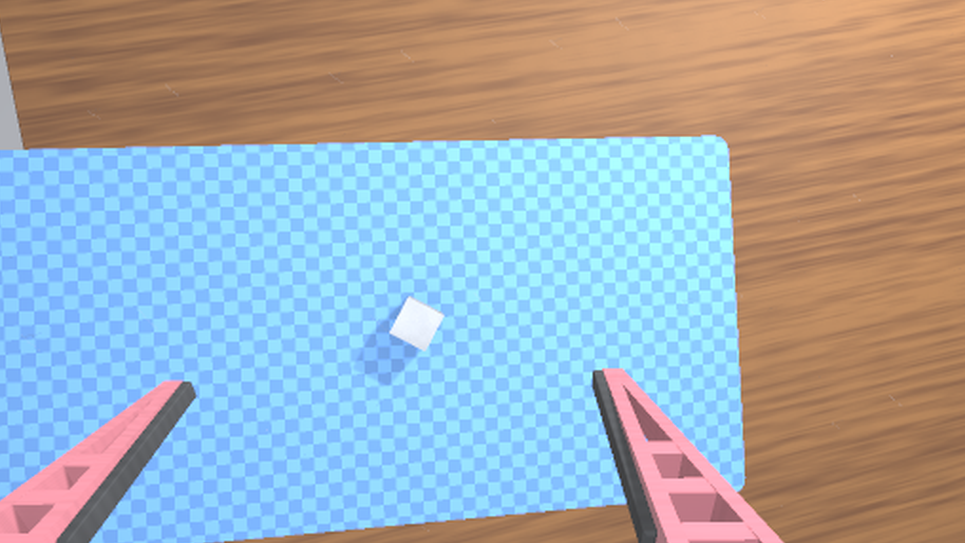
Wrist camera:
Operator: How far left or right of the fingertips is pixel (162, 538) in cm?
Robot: 20.7cm left
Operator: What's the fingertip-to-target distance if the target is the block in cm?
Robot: approx. 25.4cm
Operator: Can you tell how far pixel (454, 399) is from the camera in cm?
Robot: approx. 39.0cm
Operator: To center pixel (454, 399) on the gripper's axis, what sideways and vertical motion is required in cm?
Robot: 0.2cm right / 19.6cm down
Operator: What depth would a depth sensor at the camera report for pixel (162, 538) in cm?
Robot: approx. 36.8cm
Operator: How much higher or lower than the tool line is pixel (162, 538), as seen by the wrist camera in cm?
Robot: 26.9cm down
